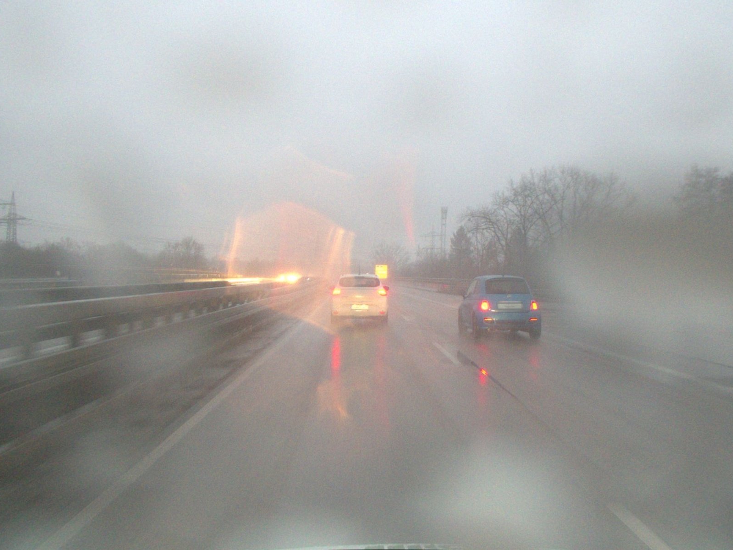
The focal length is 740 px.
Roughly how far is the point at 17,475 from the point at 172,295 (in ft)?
34.1

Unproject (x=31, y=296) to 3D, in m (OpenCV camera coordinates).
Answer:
(-4.10, 0.25, 9.18)

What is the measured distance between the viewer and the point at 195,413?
8.12 meters

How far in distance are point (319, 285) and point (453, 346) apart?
5603 millimetres

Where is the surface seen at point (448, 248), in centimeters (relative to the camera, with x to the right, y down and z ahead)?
(185, -57, 1661)

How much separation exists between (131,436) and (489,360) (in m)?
10.8

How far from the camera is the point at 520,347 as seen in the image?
1656cm

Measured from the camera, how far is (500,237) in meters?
16.6

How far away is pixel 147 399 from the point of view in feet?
29.8

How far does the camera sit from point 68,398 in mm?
8193

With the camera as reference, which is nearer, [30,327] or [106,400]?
[30,327]

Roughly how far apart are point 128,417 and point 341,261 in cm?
1315

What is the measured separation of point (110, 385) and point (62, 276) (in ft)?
121

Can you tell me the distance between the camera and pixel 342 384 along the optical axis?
68.1 feet

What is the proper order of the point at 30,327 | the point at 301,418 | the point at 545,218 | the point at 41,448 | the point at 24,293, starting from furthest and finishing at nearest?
the point at 545,218, the point at 24,293, the point at 301,418, the point at 30,327, the point at 41,448

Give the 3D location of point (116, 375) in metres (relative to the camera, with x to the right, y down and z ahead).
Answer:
(-3.22, 1.23, 9.60)

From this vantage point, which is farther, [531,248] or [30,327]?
[531,248]

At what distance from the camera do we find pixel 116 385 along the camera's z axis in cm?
932

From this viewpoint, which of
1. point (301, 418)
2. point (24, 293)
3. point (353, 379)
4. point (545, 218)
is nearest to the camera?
point (301, 418)

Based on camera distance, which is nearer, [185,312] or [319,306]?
[185,312]

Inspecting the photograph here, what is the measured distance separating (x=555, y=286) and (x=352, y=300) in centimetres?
638

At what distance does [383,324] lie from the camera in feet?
68.9

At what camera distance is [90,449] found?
636cm
